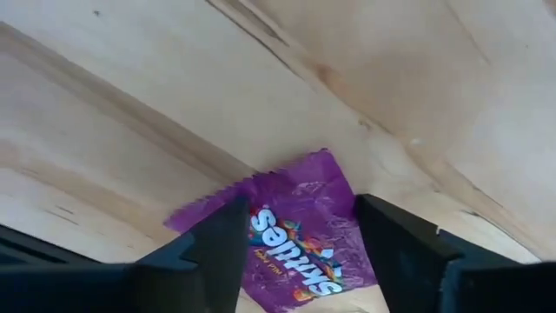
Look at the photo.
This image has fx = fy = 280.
Checking: how far is the surface at <231, 185> from my camera right now?
(A) 5.3 cm (B) 2.8 cm (C) 10.1 cm
C
Guess how far the surface at <487, 185> is from the lens.
(A) 9.8 cm (B) 18.8 cm
A
What's the depth to the surface at <211, 294>?
(A) 6.3 cm (B) 25.4 cm (C) 12.7 cm
A
The surface at <143, 209>: more than 5 cm from the lens or not?
(A) No (B) Yes
B
How far is the surface at <211, 294> located from the surface at <352, 181>?
(A) 5.8 cm (B) 10.5 cm
A
When you look at this photo, can you tell me which of the two, the surface at <174, 189> or the surface at <301, 75>, is positioned farther away from the camera that took it?
(A) the surface at <174, 189> (B) the surface at <301, 75>
A
How far off is the surface at <352, 181> from whoever took this picture?
(A) 14.8 cm (B) 9.8 cm
B
